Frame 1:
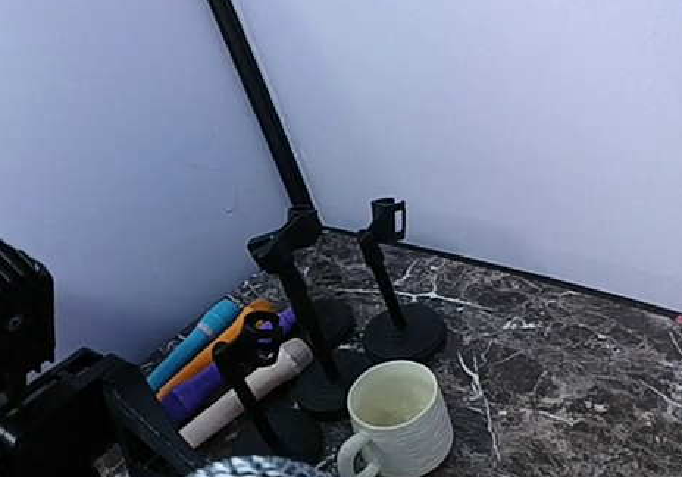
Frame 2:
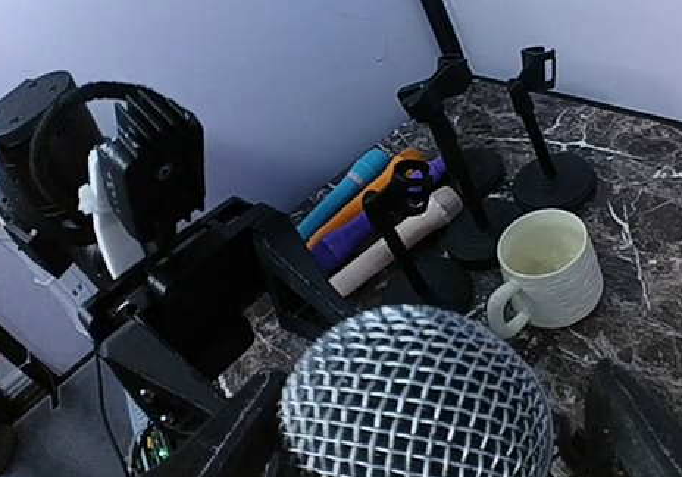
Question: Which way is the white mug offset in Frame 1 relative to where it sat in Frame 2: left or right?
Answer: left

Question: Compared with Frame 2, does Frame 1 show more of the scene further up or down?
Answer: up

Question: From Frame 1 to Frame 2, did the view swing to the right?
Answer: no

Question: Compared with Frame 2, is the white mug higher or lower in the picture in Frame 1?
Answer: lower

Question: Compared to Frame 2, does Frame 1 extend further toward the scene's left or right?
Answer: right

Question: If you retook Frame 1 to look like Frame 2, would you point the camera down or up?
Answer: down

